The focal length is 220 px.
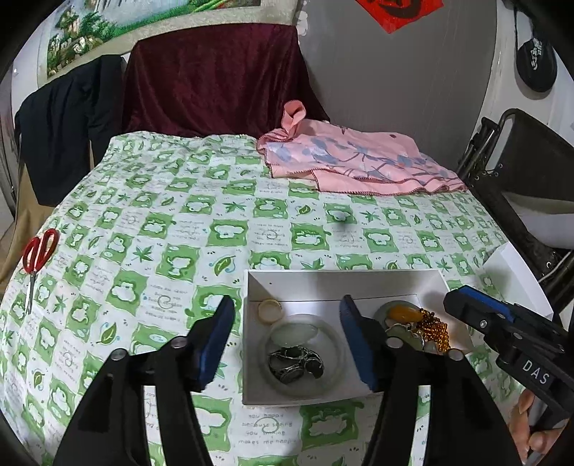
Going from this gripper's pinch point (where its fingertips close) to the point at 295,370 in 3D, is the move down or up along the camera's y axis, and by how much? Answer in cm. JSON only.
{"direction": "down", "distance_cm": 5.4}

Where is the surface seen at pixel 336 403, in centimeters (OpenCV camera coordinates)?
(3.7, 12.1, 13.2)

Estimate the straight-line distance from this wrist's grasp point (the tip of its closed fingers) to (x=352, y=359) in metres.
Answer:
0.086

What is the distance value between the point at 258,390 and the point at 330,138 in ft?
1.803

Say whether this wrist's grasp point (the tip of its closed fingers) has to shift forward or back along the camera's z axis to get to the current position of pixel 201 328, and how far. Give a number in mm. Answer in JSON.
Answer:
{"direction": "back", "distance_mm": 51}

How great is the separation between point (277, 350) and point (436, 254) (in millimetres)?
256

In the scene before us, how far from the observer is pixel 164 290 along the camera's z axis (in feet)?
0.587

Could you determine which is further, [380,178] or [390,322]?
[380,178]

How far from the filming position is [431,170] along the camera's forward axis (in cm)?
46.3

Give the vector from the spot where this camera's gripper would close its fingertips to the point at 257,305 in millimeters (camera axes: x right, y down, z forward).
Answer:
(-27, 18, 53)

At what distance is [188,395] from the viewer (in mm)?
49

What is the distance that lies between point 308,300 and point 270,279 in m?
0.049

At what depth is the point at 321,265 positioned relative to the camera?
230 mm

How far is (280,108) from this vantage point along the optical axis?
1.364 feet

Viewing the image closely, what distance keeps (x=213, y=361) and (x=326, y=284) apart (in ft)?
0.405

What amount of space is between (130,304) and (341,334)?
193mm

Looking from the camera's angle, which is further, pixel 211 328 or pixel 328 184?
pixel 328 184

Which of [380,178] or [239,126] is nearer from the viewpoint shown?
[380,178]

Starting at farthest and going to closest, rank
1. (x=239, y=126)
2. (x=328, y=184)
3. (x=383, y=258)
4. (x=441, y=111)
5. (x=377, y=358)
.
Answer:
(x=441, y=111) > (x=239, y=126) > (x=328, y=184) > (x=383, y=258) > (x=377, y=358)

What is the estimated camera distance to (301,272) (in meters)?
0.164

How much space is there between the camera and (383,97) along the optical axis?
562 millimetres

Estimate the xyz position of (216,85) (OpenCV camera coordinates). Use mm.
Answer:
(-159, -351, 378)

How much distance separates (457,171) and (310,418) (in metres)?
0.901

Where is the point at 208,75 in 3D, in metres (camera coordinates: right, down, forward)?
(-0.176, -0.373, 0.359)

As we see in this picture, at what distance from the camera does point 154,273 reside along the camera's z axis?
189mm

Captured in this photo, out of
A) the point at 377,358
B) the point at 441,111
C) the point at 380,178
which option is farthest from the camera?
the point at 441,111

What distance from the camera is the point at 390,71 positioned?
0.493 m
